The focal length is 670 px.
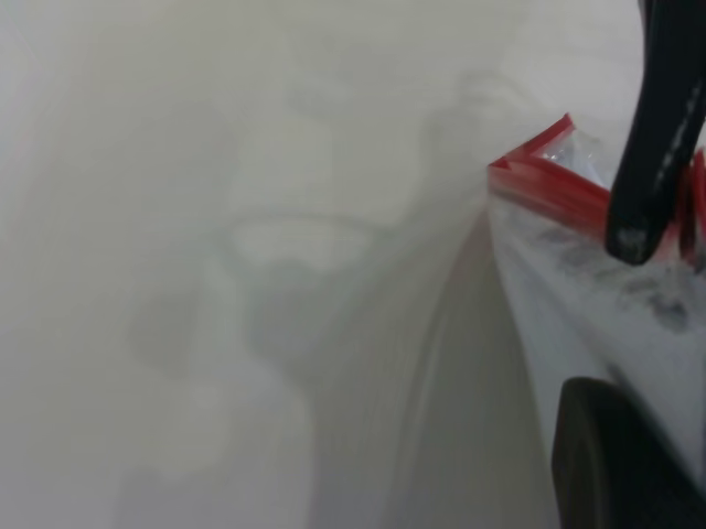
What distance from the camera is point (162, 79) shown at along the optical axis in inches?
12.93

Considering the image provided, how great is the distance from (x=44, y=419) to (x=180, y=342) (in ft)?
0.164

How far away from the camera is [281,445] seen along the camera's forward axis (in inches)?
9.10

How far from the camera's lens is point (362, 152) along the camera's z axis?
0.324 m

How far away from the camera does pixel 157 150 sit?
30.1cm

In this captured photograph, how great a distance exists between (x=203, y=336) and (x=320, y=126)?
0.428ft

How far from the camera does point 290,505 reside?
0.721 ft

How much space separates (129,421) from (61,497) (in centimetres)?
3.0

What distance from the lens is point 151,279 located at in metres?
0.260

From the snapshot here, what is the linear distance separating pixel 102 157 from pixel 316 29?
0.146m

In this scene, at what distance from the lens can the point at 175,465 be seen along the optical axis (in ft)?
0.720

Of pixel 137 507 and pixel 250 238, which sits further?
pixel 250 238

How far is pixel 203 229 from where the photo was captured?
27.9cm

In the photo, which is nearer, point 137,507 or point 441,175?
point 137,507

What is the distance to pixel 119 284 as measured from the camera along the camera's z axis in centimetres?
25.6

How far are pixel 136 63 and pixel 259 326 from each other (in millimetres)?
161

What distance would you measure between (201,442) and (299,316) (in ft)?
0.201

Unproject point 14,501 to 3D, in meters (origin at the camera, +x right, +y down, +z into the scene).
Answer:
(-0.102, 0.068, 0.202)

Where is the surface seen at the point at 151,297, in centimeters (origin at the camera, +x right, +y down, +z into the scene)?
(-7.9, 0.9, 25.5)

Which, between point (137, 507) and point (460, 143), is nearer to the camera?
point (137, 507)

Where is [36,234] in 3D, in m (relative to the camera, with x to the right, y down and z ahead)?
(-0.124, -0.015, 0.262)
